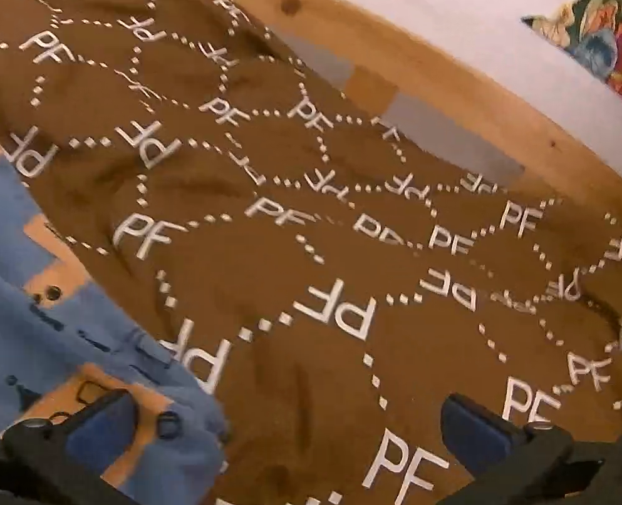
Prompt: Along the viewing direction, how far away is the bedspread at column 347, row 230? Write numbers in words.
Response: twenty-seven centimetres

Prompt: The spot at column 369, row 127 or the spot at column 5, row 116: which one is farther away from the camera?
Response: the spot at column 369, row 127

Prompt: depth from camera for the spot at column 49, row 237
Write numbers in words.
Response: eighteen centimetres

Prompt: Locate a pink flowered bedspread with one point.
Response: no pink flowered bedspread in view

